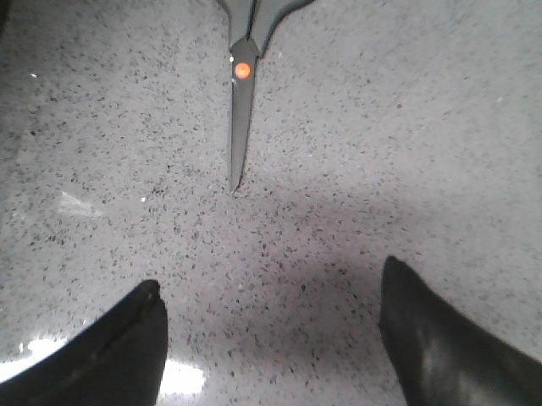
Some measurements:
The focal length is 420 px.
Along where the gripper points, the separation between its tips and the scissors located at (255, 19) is 8.2 in.
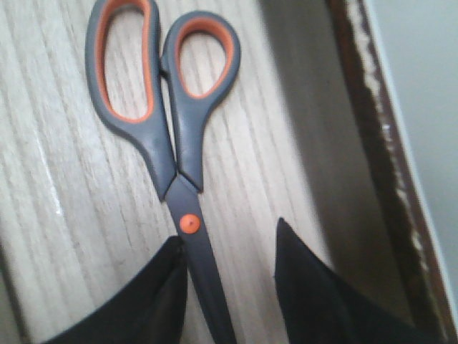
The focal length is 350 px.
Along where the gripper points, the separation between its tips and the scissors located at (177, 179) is 2.1 in.
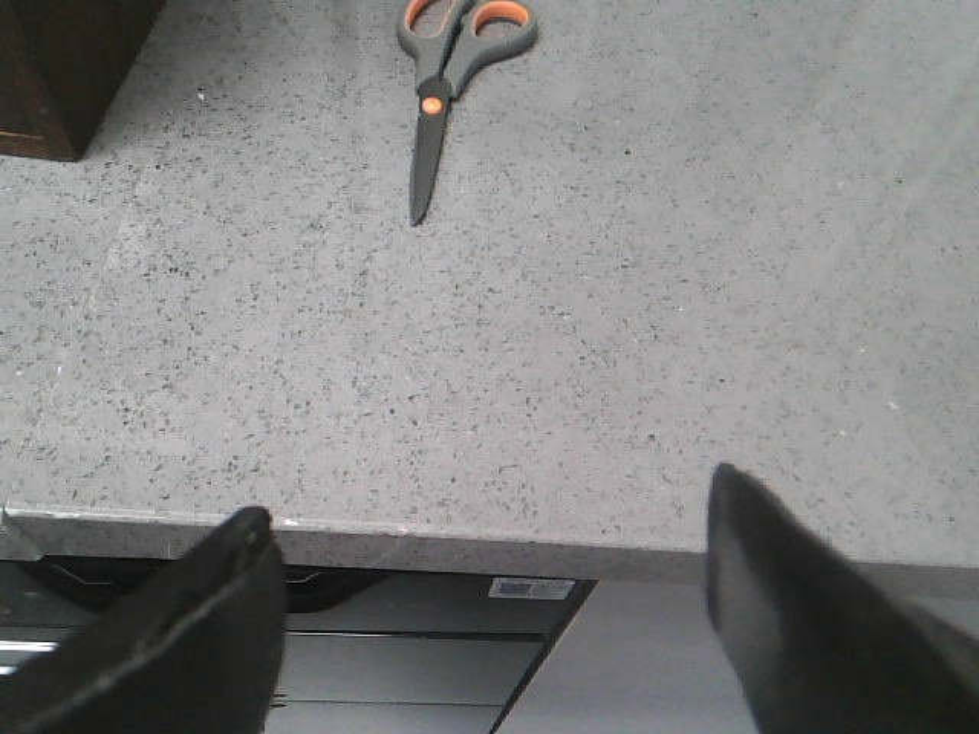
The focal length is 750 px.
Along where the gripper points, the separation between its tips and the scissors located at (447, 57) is 14.0 in.
